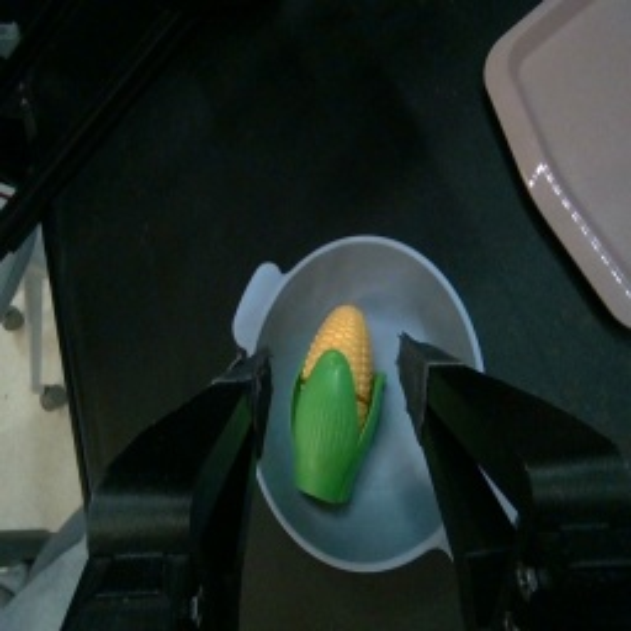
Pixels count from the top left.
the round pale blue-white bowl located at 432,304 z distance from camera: 19 cm.
